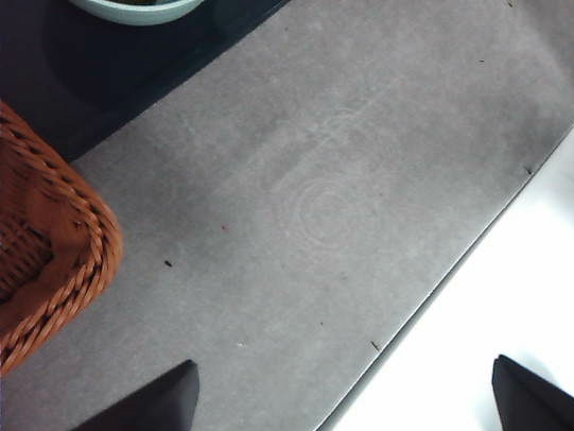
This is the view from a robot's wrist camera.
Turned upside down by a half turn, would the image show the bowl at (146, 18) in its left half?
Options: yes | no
no
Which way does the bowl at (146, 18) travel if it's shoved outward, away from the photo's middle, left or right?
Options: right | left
left
